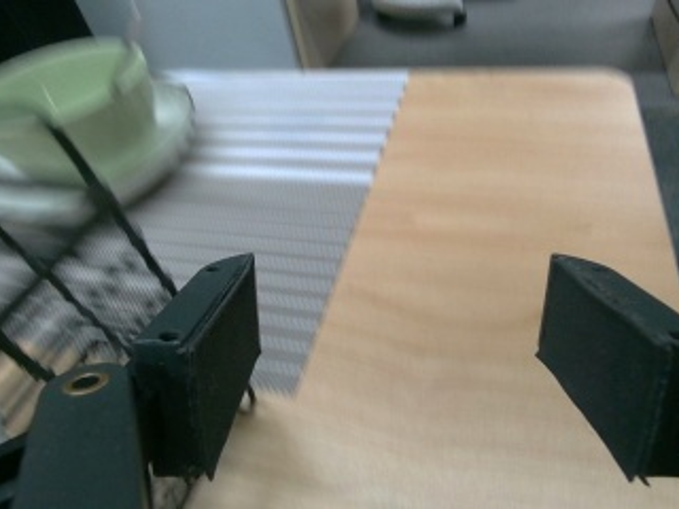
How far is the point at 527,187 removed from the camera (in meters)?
0.27

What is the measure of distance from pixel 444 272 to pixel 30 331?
233mm

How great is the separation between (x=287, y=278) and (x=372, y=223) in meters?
0.06

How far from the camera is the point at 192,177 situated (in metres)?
0.34

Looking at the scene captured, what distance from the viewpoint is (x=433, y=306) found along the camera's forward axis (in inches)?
9.03

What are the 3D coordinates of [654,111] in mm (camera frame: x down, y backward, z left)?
(-399, -1232, -878)

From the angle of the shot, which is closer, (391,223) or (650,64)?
(391,223)

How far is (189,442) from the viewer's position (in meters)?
0.07

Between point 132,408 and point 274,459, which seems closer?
point 132,408

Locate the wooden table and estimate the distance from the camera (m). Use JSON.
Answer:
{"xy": [508, 191], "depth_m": 0.274}

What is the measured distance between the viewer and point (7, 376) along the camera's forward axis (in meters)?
0.25

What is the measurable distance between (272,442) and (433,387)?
2.89 inches

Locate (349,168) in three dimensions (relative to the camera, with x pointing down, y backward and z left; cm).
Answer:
(-5.9, -31.6, -0.7)

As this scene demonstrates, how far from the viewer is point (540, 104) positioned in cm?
33.0

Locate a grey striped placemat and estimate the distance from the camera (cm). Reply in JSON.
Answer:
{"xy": [283, 138], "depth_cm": 35.7}

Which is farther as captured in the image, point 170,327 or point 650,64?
point 650,64

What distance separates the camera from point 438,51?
1.65 m

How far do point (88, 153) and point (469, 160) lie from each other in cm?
25.1

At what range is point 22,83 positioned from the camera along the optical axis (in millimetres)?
352
